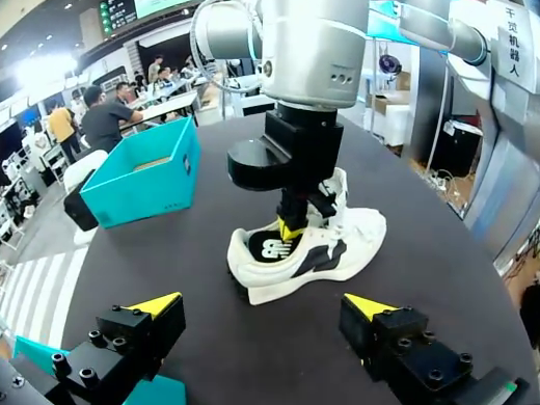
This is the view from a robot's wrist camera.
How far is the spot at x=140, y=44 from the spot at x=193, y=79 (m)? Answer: 3.025
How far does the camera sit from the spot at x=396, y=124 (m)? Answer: 1.767
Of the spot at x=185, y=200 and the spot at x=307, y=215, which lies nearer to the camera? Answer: spot at x=307, y=215
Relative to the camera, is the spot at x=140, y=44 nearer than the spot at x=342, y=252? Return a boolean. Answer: false
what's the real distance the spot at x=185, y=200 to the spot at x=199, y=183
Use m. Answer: 0.110
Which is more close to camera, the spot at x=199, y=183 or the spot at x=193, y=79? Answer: spot at x=199, y=183
